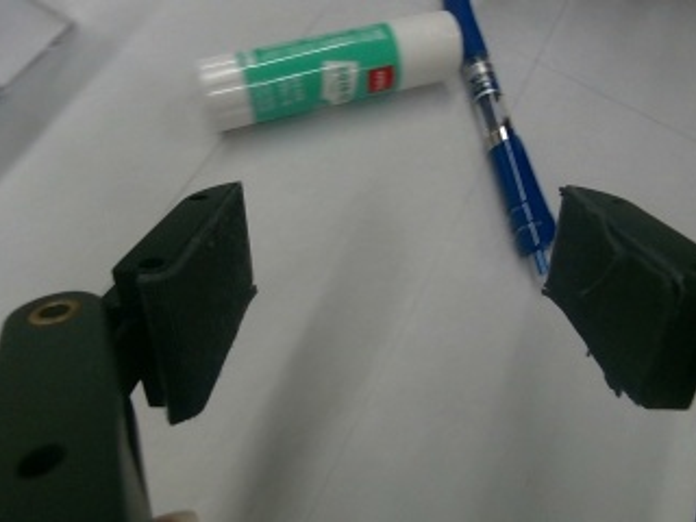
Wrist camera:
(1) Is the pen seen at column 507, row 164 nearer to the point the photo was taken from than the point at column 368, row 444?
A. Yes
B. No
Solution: B
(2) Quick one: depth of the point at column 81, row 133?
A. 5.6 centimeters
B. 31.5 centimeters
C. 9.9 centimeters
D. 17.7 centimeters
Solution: D
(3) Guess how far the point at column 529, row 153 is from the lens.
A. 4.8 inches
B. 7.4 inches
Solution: B
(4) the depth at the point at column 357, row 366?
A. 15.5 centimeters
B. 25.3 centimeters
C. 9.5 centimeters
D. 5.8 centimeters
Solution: A
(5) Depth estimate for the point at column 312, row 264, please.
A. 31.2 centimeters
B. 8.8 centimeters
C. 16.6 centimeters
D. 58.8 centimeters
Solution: C
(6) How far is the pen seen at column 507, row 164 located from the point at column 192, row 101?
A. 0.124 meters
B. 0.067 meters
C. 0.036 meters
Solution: A
